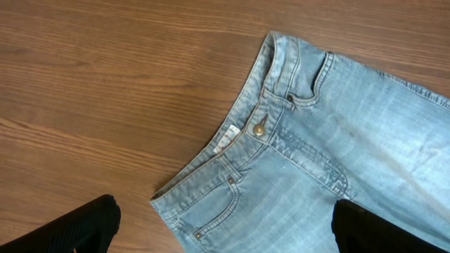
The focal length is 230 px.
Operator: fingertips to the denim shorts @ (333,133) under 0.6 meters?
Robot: yep
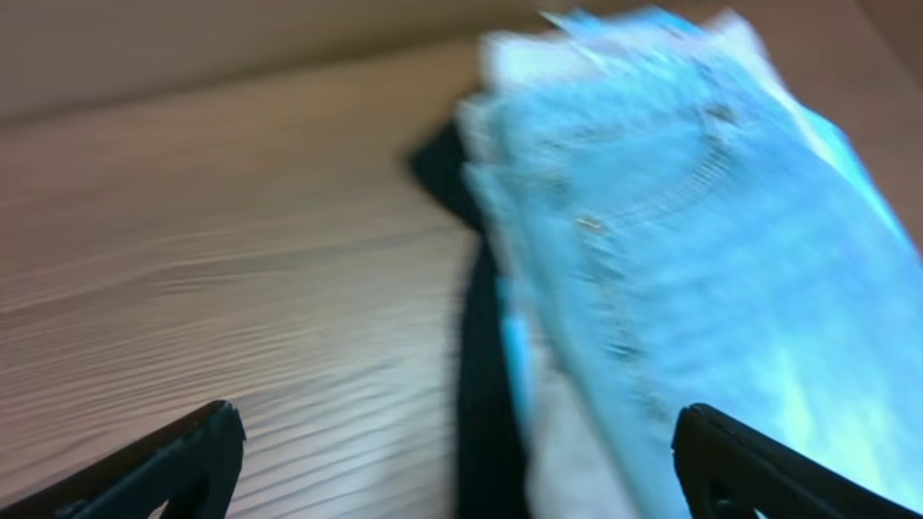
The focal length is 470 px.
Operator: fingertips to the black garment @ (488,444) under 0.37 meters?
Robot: yep
